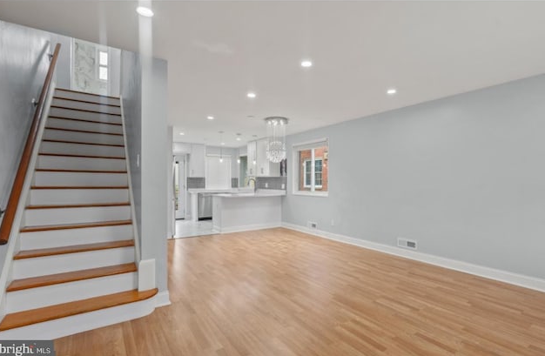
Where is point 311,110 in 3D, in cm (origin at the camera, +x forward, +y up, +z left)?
(451, 119, -68)

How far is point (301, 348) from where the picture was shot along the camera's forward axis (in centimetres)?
193

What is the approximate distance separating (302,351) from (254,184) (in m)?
6.70

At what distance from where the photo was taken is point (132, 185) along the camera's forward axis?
3.18 meters

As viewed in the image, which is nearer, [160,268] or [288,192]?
[160,268]

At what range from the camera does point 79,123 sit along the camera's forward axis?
4060mm

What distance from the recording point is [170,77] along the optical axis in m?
3.18

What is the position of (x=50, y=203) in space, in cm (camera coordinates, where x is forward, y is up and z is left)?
(285, -28, 244)

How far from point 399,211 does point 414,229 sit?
0.37 m

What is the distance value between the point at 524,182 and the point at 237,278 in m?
3.70

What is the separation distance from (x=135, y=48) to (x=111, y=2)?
0.73 metres

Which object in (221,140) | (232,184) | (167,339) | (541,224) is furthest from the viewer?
(232,184)

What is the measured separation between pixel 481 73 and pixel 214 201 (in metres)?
5.52

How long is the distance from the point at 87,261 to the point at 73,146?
194 cm

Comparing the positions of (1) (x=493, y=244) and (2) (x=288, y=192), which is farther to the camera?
(2) (x=288, y=192)

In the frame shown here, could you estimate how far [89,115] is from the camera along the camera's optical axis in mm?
4341

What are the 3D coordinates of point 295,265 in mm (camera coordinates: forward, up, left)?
(3853, -1302, -346)

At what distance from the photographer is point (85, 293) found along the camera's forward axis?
2.29 metres

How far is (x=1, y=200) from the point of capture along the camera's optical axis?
2.06 metres

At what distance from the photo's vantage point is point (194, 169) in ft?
27.3

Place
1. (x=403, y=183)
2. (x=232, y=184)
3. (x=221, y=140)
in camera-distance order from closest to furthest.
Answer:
(x=403, y=183), (x=221, y=140), (x=232, y=184)

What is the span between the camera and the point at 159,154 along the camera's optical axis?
259 centimetres

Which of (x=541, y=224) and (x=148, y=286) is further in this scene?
(x=541, y=224)
